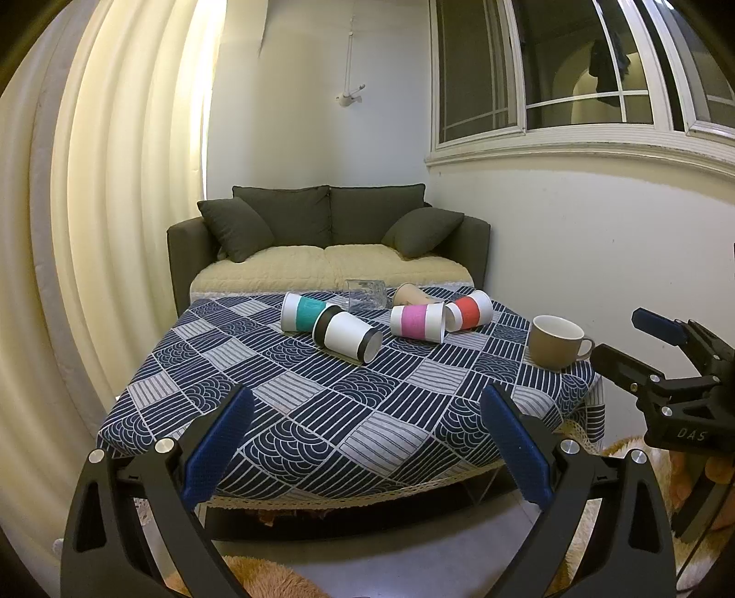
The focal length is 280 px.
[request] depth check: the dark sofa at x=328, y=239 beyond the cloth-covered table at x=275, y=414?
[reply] yes
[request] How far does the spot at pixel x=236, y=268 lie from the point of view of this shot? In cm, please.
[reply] 100.2
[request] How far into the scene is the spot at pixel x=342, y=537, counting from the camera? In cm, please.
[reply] 47.4
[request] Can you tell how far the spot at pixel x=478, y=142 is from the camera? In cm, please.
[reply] 108.7
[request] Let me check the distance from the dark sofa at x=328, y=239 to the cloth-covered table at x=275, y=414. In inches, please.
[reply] 50.5
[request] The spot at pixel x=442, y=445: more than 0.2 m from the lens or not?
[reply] yes
